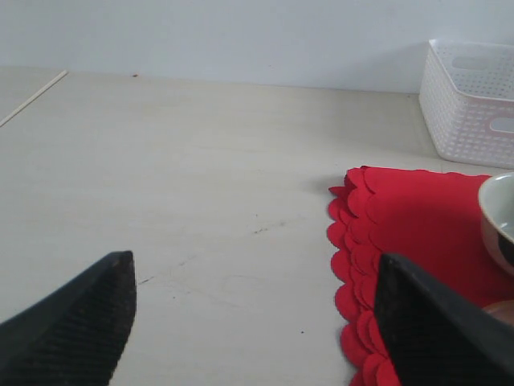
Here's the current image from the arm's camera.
The white perforated basket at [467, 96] is positioned to the gripper's right.
In this image, the bowl at [496, 190] sits on the gripper's right.
The gap between the jaw tips and the red cloth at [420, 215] is about 272mm.
The distance between the lens and the bowl at [496, 190] is 326mm.
On the wrist cam picture, the white perforated basket is away from where the fingers aim, vertically, by 6mm up.
Counting only the direction the gripper points, the white perforated basket is ahead of the jaw tips by 302mm.
